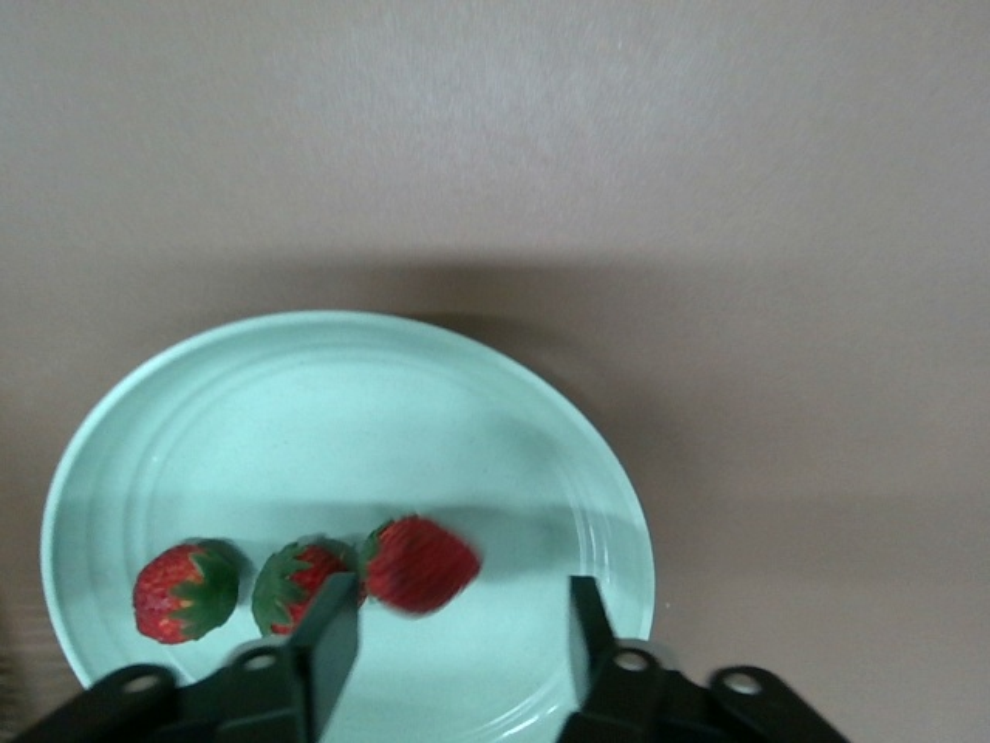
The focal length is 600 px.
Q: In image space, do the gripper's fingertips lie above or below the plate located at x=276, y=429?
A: below
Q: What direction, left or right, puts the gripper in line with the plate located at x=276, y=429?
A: left
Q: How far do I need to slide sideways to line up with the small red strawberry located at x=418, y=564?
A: left by 1.4 cm
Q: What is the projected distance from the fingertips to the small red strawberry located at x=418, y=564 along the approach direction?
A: roughly 1.8 cm
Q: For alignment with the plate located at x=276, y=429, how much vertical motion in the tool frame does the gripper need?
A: up by 4.2 cm
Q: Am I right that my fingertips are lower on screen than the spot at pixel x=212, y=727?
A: no
